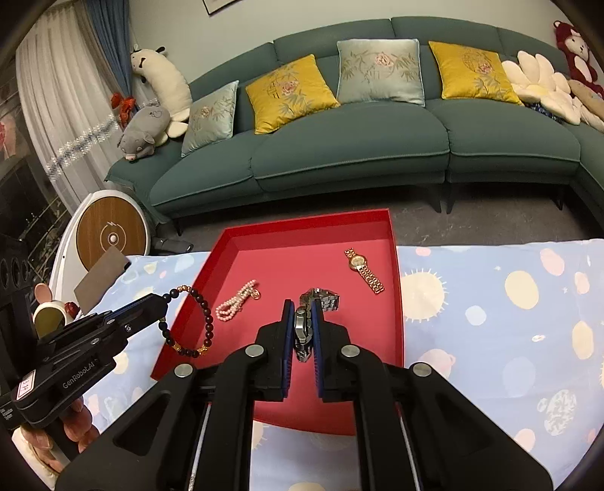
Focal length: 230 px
**Question:** i need the depth for point <335, 105>
Report lengths in cm. Reply in plain English.
**Answer:** I'd say 93.3 centimeters.

**Question:** For point <347, 174> and point <117, 131>, whose distance to the camera is larger? Reply in plain English.
**Answer:** Farther: point <117, 131>

**Question:** In this picture, how far from the camera is point <233, 96> in cm? Reply in plain English.
**Answer:** It's roughly 108.5 centimeters from the lens.

**Question:** how far is point <335, 105> from point <119, 244> in real life
Report lengths in cm. Reply in plain English.
**Answer:** Straight line: 129.4 centimeters.

**Question:** I'm trying to figure out if point <249, 82> or point <119, 244> is closer to the camera. Which? Reply in plain English.
**Answer:** It's point <119, 244>.

**Question:** camera to point <275, 52> distance pls
Report lengths in cm. Reply in plain English.
**Answer:** Around 104.1 centimeters.

**Question:** How far is point <117, 131> from point <347, 174> in cm? Reply in plain English.
**Answer:** It comes to 158.6 centimeters.

